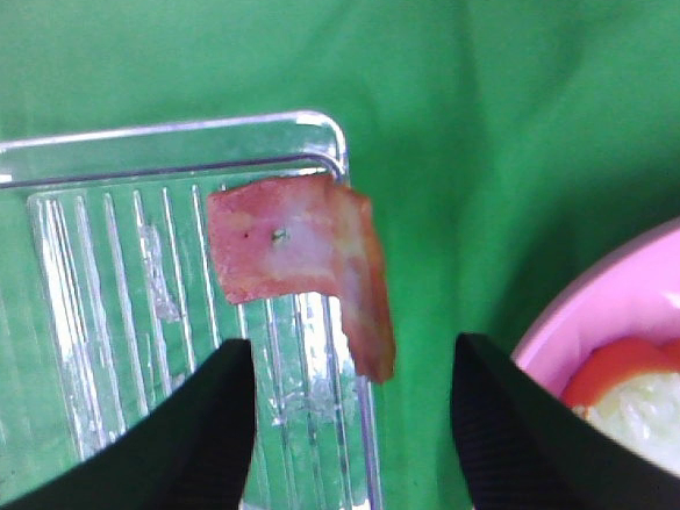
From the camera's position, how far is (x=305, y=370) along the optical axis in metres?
0.222

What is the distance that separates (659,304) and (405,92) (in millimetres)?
112

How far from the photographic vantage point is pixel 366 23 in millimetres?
190

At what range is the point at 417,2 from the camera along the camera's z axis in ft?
0.613

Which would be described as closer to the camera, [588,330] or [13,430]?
[588,330]

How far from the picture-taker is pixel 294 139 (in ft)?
0.661

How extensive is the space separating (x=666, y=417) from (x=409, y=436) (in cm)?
8.8

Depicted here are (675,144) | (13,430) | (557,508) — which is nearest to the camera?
(557,508)

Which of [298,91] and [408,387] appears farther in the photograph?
[408,387]

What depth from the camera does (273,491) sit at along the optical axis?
9.27 inches

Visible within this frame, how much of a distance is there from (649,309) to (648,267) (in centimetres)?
2.0

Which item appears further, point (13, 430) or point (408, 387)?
point (13, 430)

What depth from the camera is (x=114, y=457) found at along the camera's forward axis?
0.254ft

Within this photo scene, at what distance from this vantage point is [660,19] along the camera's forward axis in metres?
0.180

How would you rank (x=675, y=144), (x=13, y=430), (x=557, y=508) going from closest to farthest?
(x=557, y=508)
(x=675, y=144)
(x=13, y=430)

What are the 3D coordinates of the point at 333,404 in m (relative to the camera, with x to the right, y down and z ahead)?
(-0.003, 0.057, 0.224)

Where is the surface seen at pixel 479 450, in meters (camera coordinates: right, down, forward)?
(0.024, 0.034, 0.103)

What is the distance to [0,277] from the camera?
0.746 ft

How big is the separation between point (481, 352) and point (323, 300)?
4.44 inches

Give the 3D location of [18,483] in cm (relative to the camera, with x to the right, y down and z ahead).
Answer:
(-13.4, 9.5, 24.8)

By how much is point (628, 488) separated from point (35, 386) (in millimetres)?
231

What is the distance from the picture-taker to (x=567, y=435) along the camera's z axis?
0.081 meters

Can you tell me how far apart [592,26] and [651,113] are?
3.5cm
